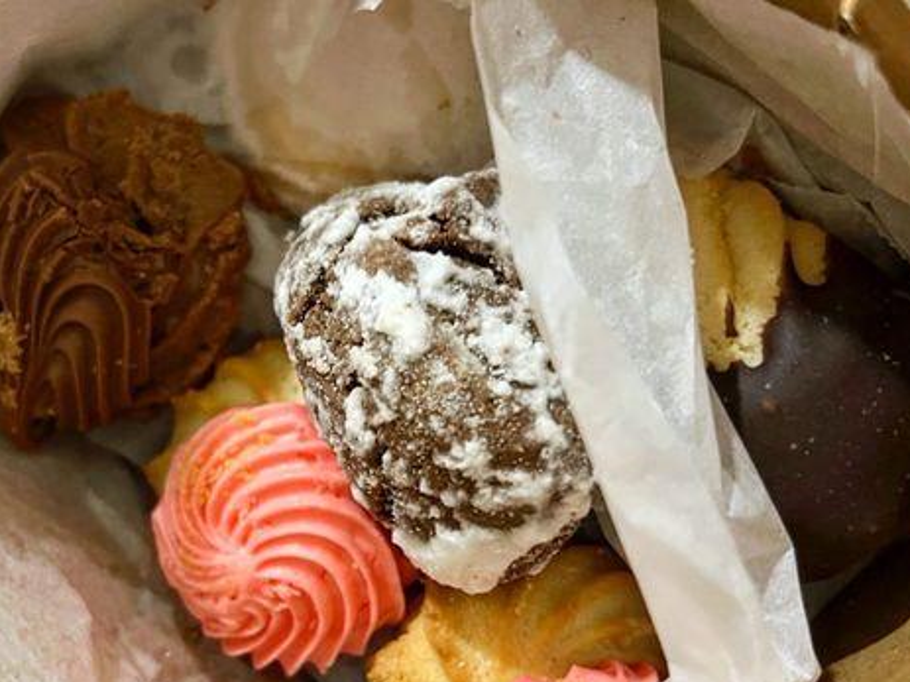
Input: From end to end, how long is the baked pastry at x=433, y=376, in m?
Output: 0.056m.
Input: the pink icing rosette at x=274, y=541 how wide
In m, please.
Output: 0.039m.
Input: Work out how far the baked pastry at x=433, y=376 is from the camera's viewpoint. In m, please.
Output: 0.292m.
